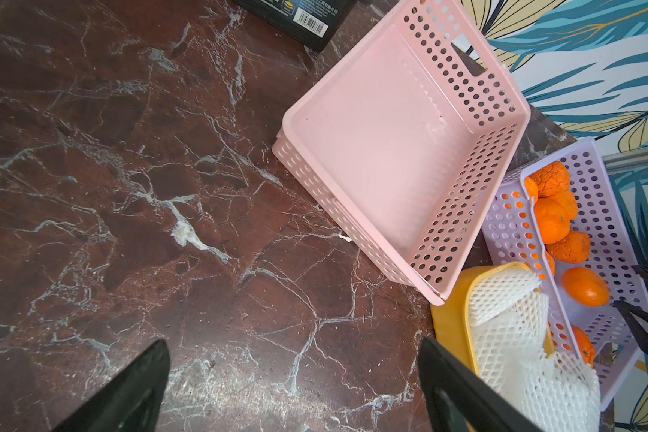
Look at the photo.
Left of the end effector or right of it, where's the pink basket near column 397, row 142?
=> right
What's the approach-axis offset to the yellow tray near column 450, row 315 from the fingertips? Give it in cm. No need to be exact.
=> 17
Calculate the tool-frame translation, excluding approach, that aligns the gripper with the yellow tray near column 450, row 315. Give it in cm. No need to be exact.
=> right: 21, down: 18
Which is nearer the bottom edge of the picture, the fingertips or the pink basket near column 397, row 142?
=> the fingertips
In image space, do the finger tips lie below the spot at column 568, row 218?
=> yes
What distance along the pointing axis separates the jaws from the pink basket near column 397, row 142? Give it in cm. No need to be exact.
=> 32
